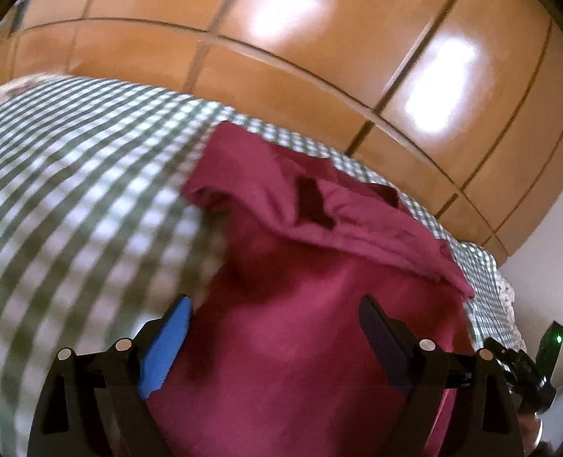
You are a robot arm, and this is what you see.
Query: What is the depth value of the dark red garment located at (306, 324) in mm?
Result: 135 millimeters
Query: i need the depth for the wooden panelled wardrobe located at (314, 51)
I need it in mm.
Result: 356 millimeters
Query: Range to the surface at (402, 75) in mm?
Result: 369 millimeters
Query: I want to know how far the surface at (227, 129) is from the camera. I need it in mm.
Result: 254 millimeters
